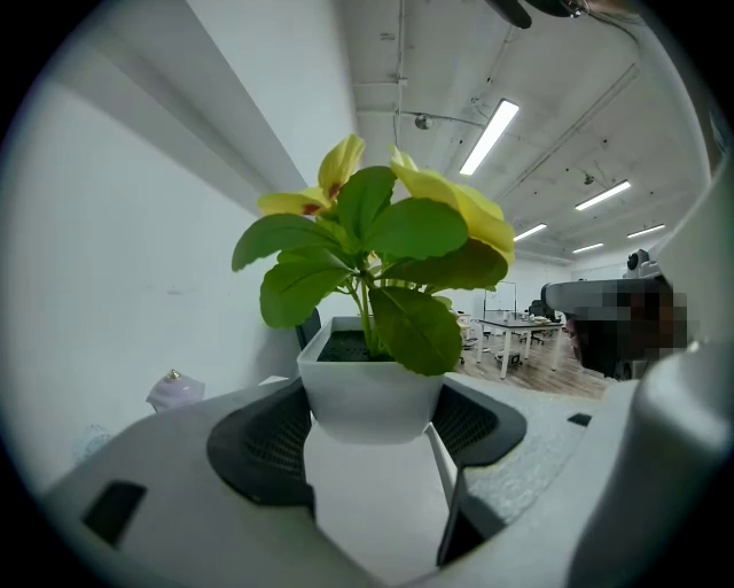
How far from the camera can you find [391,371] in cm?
8.3

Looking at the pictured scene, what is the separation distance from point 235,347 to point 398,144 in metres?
3.027

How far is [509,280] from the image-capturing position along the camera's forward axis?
4956 millimetres

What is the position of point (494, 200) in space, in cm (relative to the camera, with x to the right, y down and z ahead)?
(304.1, -222.5, 334.7)

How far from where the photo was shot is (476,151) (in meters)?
1.542

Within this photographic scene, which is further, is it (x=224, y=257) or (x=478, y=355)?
(x=478, y=355)

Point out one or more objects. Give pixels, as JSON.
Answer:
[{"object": "pot", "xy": [368, 395]}]

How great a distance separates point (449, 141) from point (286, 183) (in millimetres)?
2728

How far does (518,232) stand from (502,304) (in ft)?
7.716

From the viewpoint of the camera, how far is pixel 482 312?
16.834 ft

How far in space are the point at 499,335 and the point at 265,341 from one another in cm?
622.6

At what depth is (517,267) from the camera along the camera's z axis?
4.951 meters

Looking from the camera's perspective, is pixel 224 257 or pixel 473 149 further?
pixel 473 149

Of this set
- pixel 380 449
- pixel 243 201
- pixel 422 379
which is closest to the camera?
pixel 422 379

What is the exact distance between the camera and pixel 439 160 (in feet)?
7.806

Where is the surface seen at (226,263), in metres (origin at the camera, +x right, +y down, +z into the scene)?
(-0.425, -0.087, 0.432)

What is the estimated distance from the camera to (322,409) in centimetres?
9.1

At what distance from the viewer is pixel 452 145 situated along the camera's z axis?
2.006 metres
